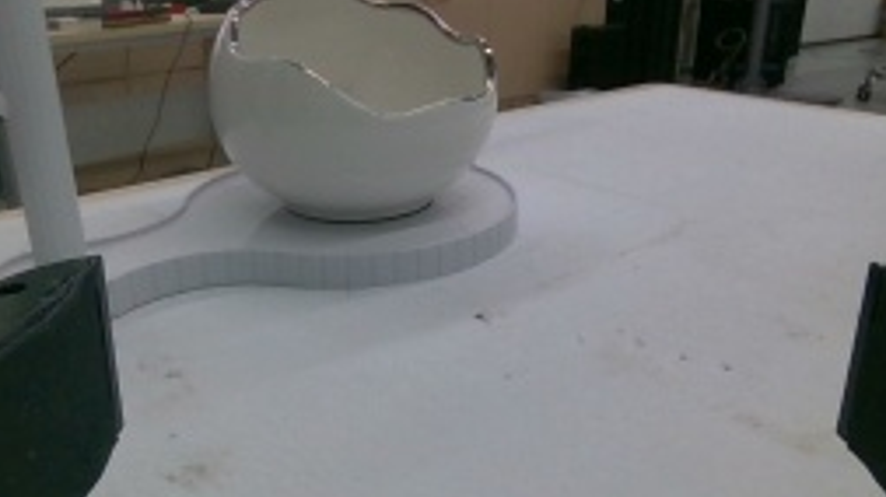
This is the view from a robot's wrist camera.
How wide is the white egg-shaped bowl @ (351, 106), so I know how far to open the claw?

About 123 mm, judging by the image.

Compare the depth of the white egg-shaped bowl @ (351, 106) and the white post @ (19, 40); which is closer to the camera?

The closer one is the white post.

